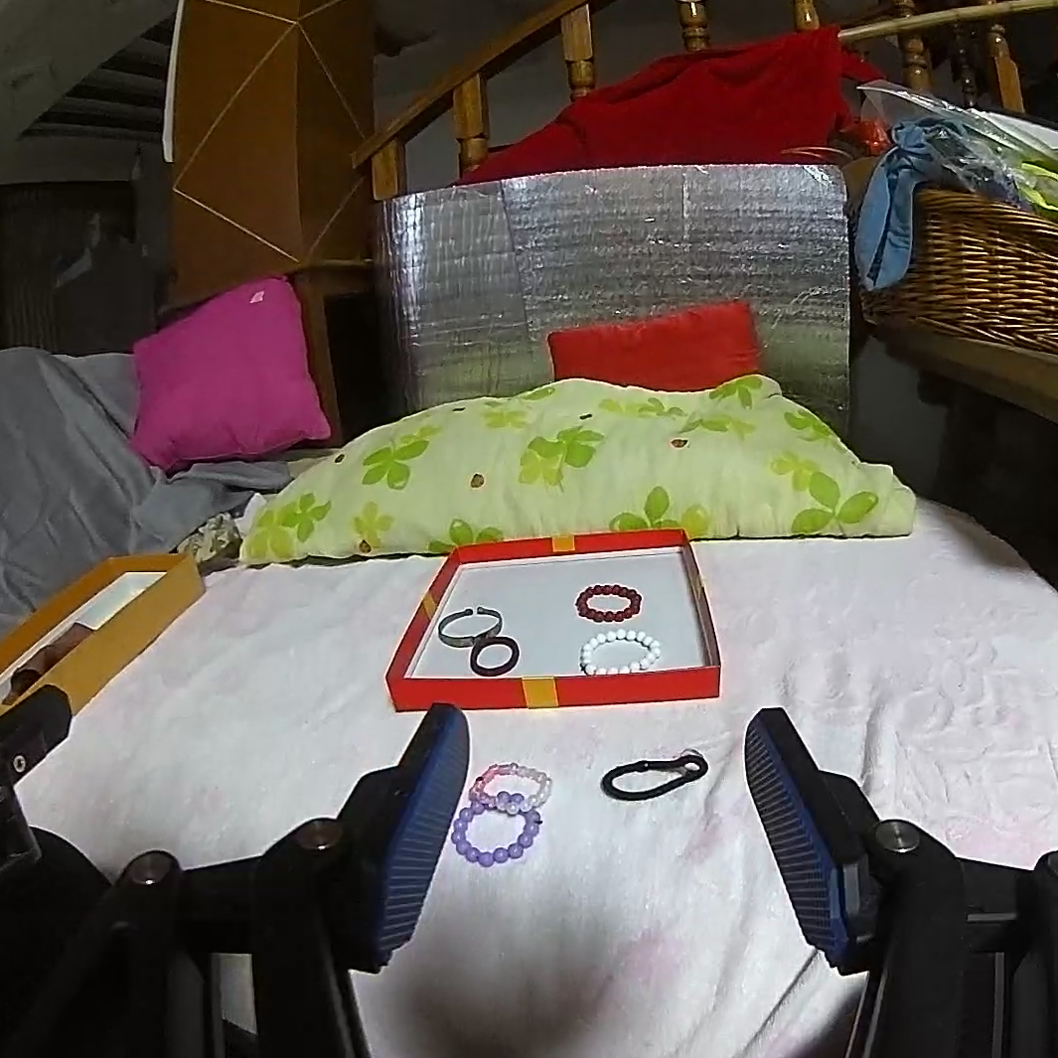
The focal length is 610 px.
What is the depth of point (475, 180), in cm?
109.3
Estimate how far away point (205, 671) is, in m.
0.527
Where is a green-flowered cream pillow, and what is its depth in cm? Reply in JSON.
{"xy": [591, 472], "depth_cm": 73.4}
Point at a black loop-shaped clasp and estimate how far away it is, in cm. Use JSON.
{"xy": [652, 775], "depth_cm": 38.8}
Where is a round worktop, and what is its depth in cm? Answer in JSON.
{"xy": [939, 698], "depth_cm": 42.7}
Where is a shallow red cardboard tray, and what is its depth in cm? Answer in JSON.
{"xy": [556, 693], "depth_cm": 45.4}
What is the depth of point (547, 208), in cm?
109.9
